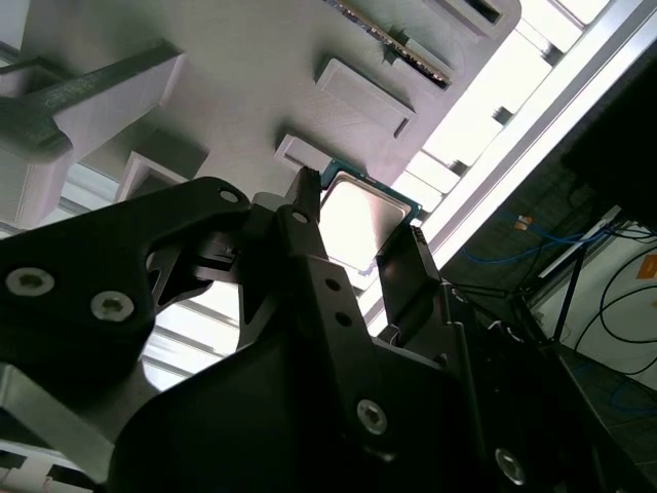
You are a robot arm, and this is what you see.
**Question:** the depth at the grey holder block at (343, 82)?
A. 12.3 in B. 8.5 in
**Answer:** B

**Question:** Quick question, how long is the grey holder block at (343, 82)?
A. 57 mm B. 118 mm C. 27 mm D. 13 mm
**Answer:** A

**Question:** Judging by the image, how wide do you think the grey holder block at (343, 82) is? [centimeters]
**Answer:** 1.6 cm

